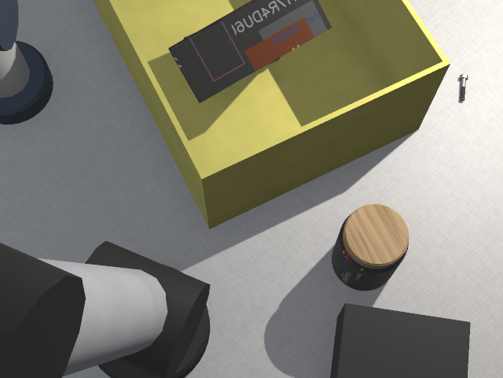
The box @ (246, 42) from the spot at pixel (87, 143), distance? 10.4 inches
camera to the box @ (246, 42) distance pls 34.0 inches
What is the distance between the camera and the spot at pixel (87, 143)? 39.3 inches
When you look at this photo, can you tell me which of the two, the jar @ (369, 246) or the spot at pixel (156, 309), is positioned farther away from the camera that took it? the jar @ (369, 246)
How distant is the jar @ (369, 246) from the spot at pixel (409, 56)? 9.5 inches
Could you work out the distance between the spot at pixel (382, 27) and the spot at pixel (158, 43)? 11.8 inches
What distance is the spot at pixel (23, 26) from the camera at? 41.6 inches
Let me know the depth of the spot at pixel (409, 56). 36.3 inches
